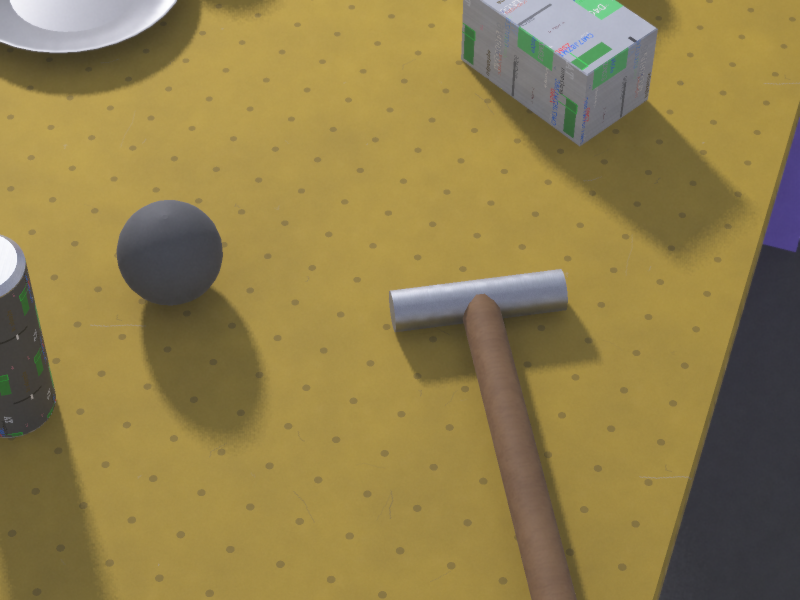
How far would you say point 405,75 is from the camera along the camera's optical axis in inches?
53.03

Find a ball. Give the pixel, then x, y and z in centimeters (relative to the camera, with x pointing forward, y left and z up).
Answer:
(169, 252), at (116.0, 14.2, 2.9)

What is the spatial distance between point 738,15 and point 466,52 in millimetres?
209

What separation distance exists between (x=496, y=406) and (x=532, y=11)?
12.14 inches

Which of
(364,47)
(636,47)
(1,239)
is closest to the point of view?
(1,239)

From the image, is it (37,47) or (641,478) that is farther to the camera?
(37,47)

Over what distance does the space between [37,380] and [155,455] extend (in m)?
0.084

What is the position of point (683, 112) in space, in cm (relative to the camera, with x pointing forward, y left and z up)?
(132.4, -19.9, 13.1)

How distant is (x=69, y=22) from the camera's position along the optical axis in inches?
54.18

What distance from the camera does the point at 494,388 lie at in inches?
44.74

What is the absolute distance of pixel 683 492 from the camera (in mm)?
1117

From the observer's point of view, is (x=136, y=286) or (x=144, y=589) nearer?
(x=144, y=589)

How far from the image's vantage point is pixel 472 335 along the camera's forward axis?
1.168 metres

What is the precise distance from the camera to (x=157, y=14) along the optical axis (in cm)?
136.3

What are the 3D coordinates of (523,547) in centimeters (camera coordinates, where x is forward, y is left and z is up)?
(107.0, -7.0, -14.0)

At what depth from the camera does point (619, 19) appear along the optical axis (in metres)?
1.285

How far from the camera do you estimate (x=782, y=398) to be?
206.4cm

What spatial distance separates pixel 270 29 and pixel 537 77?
211 millimetres
